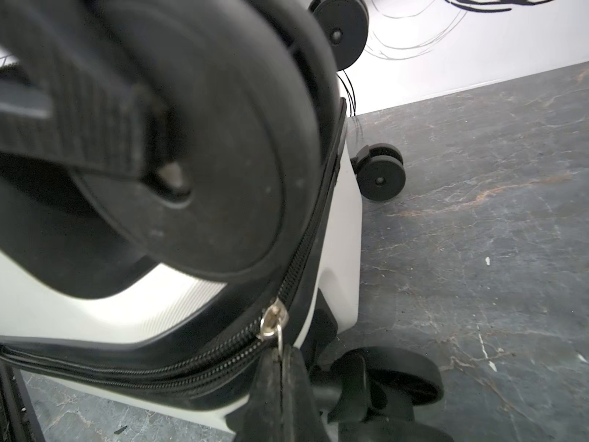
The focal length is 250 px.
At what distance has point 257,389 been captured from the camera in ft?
0.234

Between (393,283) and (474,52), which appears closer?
(393,283)

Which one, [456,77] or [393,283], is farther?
[456,77]

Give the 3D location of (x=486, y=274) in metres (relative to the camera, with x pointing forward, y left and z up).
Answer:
(0.230, -0.170, -0.044)

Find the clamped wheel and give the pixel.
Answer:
[201,172]

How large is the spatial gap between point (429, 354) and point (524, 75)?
1.596ft

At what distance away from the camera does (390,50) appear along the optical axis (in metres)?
0.497

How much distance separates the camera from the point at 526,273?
0.718ft

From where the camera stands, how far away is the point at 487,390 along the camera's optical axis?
176 mm

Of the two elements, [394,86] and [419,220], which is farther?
[394,86]

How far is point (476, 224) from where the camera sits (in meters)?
0.269

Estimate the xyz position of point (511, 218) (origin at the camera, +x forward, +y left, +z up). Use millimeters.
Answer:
(259, -216, 2)

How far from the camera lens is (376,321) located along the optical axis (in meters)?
0.235

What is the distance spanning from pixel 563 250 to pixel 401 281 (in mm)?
128

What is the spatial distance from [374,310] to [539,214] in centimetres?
18.1

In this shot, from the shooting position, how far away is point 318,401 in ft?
0.513

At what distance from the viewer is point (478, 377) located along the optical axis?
0.182 metres

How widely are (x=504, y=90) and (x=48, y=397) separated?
81.6 centimetres
